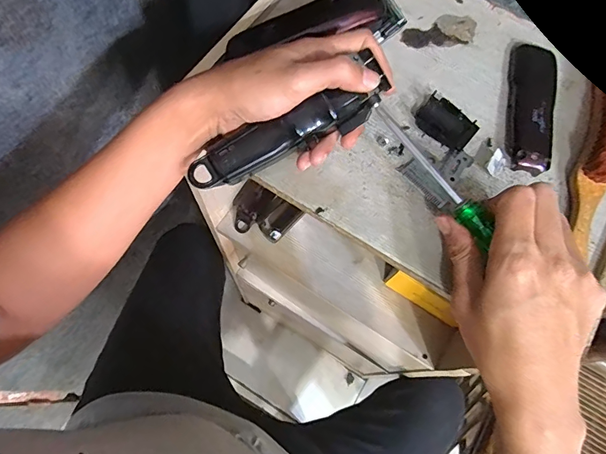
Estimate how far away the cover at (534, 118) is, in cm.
39.1
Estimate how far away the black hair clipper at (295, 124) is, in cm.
33.8
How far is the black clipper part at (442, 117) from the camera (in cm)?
38.0
